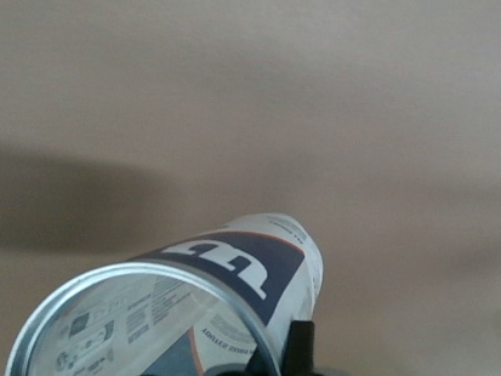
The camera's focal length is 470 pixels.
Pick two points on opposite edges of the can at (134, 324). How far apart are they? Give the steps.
True span ≈ 7.5 cm
Edges: (34, 311), (283, 344)
Span in the image = √((283 − 34)² + (344 − 311)²) = 251 px
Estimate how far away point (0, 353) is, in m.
0.38
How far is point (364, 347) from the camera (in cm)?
62.4
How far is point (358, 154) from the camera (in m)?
0.50
